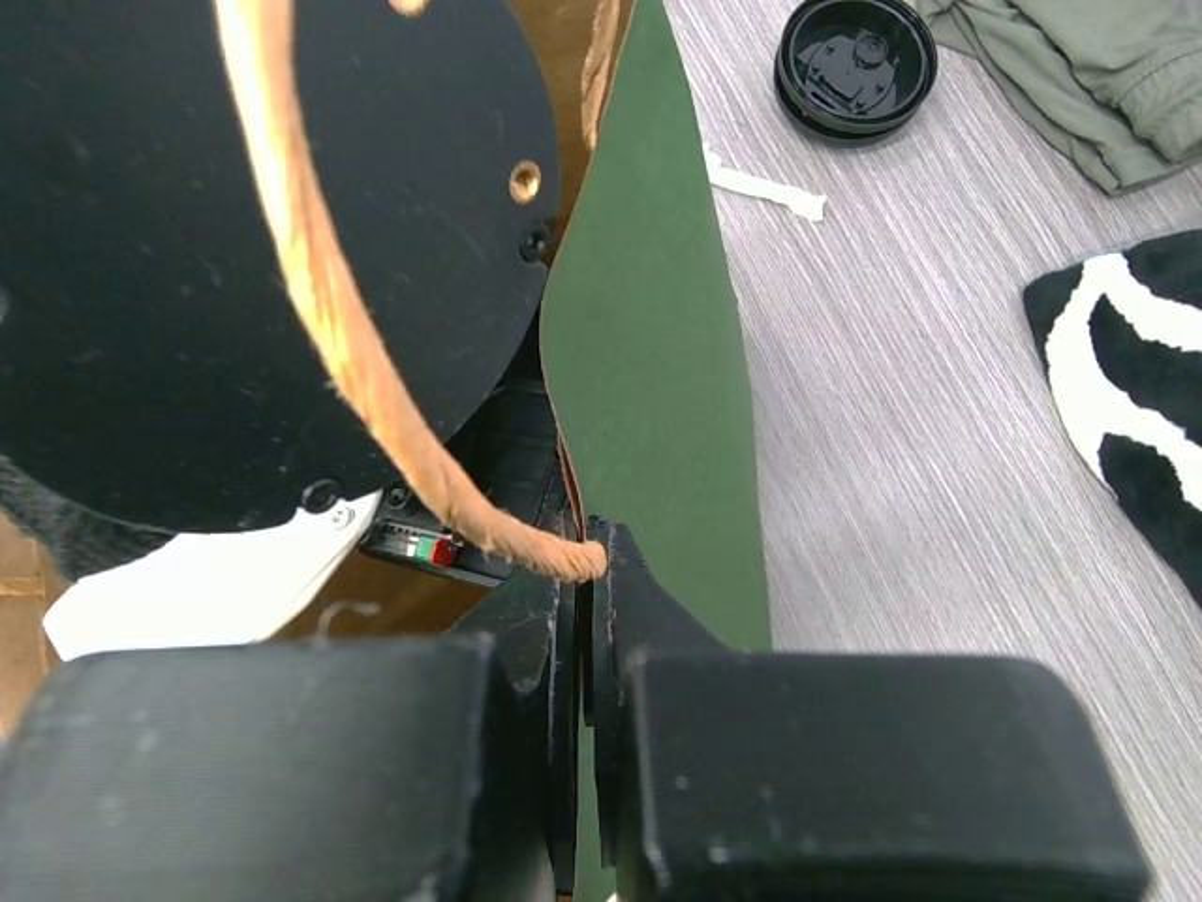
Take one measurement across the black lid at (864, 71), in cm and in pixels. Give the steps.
Actual span ≈ 9.4 cm
Opposite edges: (774, 71), (936, 71)
Span in pixels = 936 - 774 = 162 px
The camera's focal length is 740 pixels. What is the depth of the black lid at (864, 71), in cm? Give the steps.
Depth = focal length × actual span / span in pixels = 740 × 9.4 / 162 = 42.9 cm
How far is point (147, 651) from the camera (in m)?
0.03
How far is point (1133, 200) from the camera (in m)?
0.42
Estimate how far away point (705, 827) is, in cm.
3.0
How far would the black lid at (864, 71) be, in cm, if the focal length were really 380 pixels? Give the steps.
Depth = focal length × actual span / span in pixels = 380 × 9.4 / 162 = 22.0 cm
